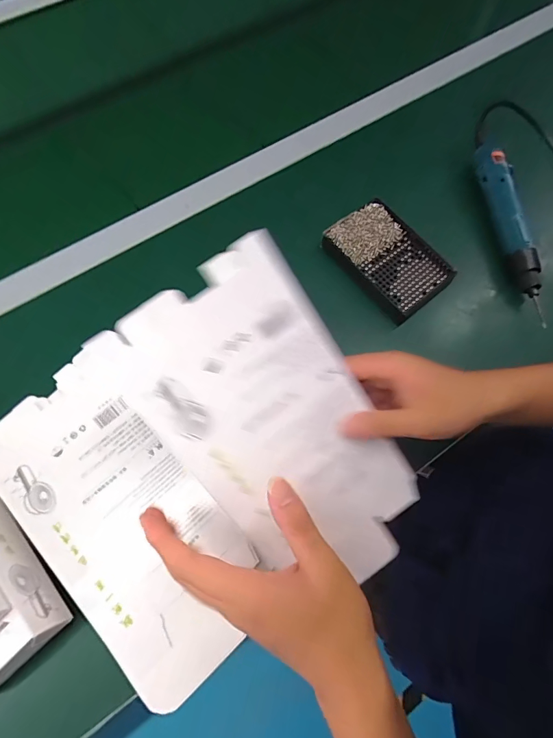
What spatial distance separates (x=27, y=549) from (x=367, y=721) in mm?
305

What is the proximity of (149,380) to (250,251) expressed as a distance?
113 millimetres

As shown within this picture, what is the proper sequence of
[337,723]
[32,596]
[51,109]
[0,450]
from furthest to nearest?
[51,109] > [0,450] > [32,596] > [337,723]

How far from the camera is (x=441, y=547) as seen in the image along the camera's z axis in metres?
0.41

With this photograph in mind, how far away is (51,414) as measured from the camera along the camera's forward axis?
1.266 ft

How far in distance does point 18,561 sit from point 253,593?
0.23 m

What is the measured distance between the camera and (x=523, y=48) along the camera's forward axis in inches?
24.55

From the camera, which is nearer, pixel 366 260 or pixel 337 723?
pixel 337 723

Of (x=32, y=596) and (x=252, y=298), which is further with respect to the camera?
(x=32, y=596)

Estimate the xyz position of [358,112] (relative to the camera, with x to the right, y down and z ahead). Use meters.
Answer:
(0.121, -0.375, 0.582)

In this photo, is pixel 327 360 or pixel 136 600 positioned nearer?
pixel 327 360

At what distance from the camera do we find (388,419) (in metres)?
0.30

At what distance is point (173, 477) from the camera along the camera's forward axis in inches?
14.52

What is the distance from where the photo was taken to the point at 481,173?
0.49 m

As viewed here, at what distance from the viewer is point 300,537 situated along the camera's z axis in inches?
9.15

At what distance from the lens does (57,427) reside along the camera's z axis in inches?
14.98

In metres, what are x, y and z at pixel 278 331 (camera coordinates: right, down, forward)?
(0.002, -0.027, 0.285)

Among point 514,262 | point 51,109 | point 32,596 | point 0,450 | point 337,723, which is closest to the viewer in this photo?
point 337,723

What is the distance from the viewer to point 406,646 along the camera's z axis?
0.43m

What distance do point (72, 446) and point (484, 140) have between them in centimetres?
60.4

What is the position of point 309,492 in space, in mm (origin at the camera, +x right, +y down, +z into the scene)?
(27, 100, 310)

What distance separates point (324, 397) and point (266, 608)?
0.483ft

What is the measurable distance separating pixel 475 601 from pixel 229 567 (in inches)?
11.02
